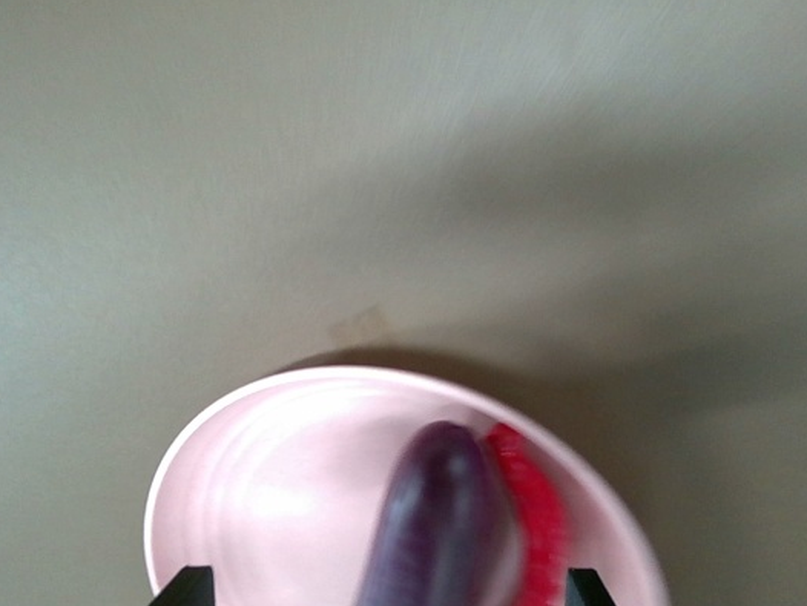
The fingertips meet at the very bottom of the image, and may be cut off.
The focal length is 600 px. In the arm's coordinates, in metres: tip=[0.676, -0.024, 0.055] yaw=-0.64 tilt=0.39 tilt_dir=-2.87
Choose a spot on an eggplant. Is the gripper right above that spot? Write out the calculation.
Eggplant: pixel (447, 510)
Spot straight below the gripper: (411, 536)
Offset right in the picture ≈ 0.010 m
Offset up in the picture ≈ 0.008 m
Picture right, in the arm's axes = (cos(yaw), sin(yaw)) = (cos(-0.64), sin(-0.64)) = (0.802, -0.597)
Picture up, in the arm's axes = (-sin(yaw), cos(yaw)) = (0.597, 0.802)
Move = offset right × picture right + offset up × picture up = 0.010 × (0.802, -0.597) + 0.008 × (0.597, 0.802) = (0.013, 0.000) m
Goal = tip + move = (0.676, -0.024) + (0.013, 0.000) = (0.689, -0.024) m
Length of the move = √(0.013² + 0.000²) = 0.013 m
Lined up (within 0.02 m)? 0.013 < 0.02, so yes
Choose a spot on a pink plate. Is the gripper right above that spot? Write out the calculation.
Pink plate: pixel (266, 494)
Spot straight below the gripper: (411, 536)
Offset right in the picture ≈ -0.070 m
Offset up in the picture ≈ -0.020 m, after correcting for the viewing angle (in raw pixels, the point is above the landing spot)
Picture right, in the arm's axes = (cos(yaw), sin(yaw)) = (cos(-0.64), sin(-0.64)) = (0.802, -0.597)
Picture up, in the arm's axes = (-sin(yaw), cos(yaw)) = (0.597, 0.802)
Move = offset right × picture right + offset up × picture up = -0.070 × (0.802, -0.597) + (-0.020) × (0.597, 0.802) = (-0.068, 0.026) m
Goal = tip + move = (0.676, -0.024) + (-0.068, 0.026) = (0.608, 0.002) m
Length of the move = √((-0.068)² + 0.026²) = 0.073 m
Lined up (within 0.02 m)? 0.073 ≥ 0.02, so no
